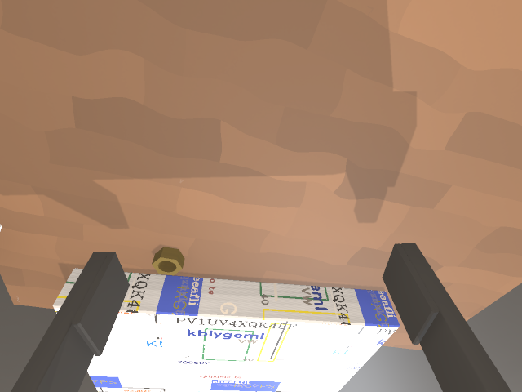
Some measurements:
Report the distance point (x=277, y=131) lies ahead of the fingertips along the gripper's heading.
2.3 cm.

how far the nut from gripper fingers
5.0 cm.

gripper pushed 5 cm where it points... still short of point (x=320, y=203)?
No.

